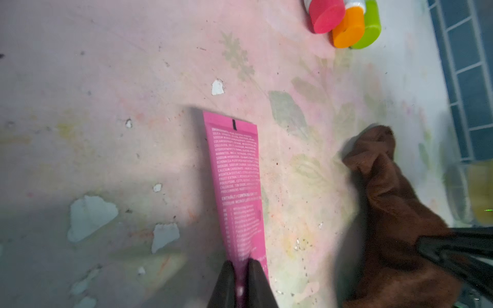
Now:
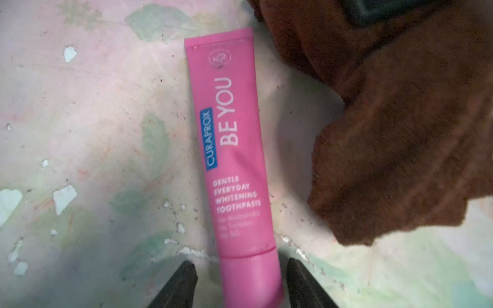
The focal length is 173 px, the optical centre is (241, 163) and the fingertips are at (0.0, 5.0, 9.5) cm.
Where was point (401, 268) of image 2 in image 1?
out of view
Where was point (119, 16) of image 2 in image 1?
[265, 86]
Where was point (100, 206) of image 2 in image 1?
[197, 258]
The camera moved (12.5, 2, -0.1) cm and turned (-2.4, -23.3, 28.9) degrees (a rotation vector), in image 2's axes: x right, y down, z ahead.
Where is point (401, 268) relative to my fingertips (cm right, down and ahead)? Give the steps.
In image 1: out of view, so can't triangulate
Depth by eye ~ 9.7 cm
Right of the camera ~ 9.1 cm
Down from the camera ~ 5.5 cm
Offset = (right, down, depth) - fingertips = (9.1, 5.5, 9.7) - (0.0, 5.0, 9.5) = (9.1, 0.5, 0.2) cm
Is that point where the fingertips would close? no
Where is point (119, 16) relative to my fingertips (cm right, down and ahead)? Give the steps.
In image 1: (265, 86)
Lens distortion: small
Corrected for the turn = (265, 86) rotated by (2.4, 23.3, -28.9) degrees = (293, 48)
Shift in x = 293 - 119 = 174 px
Pixels from centre = 293 - 241 = 52 px
Depth = (focal length * move right - pixels from centre * move ahead) / shift = (173 * 12.5 - 52 * (-0.1)) / 174 = (2162.5 - (-5.2)) / 174 = 2167.7 / 174 = 12.5 cm
Right of the camera ~ -8.8 cm
Down from the camera ~ -10.0 cm
Offset = (right, down, depth) - fingertips = (-8.8, -10.0, 12.5) - (0.0, 5.0, 9.5) = (-8.8, -15.0, 3.0) cm
Is that point where the fingertips would close? no
